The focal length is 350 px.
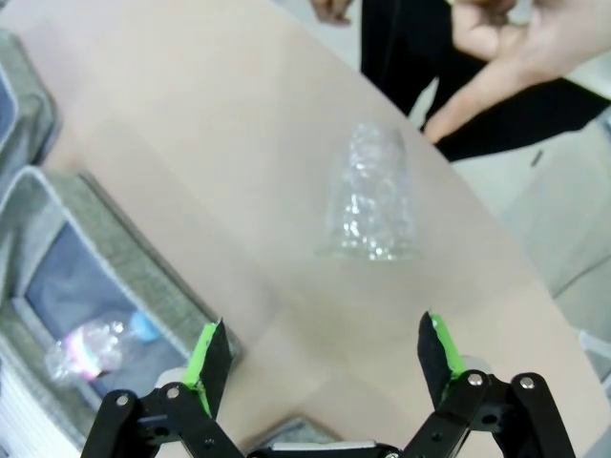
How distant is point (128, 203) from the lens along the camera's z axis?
1.126 feet

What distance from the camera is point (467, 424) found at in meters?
0.077

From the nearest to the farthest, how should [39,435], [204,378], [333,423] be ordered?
[204,378] < [333,423] < [39,435]

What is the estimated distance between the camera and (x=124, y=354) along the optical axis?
30.8 centimetres

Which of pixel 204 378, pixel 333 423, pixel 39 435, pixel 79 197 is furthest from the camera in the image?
pixel 39 435

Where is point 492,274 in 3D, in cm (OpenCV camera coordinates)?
(18.9, 3.6, 31.8)

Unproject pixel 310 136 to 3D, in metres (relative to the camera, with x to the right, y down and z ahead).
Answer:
(0.006, -0.098, 0.329)

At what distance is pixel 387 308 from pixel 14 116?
44.9 cm

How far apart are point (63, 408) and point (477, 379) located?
16.47 inches

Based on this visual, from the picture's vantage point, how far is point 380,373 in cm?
32.6

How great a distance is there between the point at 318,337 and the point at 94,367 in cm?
23.3

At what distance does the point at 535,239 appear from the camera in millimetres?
1172

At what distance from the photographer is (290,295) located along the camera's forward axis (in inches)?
13.07

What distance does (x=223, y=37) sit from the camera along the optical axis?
0.335m

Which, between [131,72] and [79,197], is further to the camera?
[131,72]

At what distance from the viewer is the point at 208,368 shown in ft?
0.370

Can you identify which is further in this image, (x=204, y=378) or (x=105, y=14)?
(x=105, y=14)

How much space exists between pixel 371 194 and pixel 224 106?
0.566ft

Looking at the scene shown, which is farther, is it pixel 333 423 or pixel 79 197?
pixel 333 423

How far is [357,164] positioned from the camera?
319mm

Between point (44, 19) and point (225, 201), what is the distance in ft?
1.479

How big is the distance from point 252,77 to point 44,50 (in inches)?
13.59

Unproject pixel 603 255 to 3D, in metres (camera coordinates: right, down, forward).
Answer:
(1.329, 0.073, 1.144)
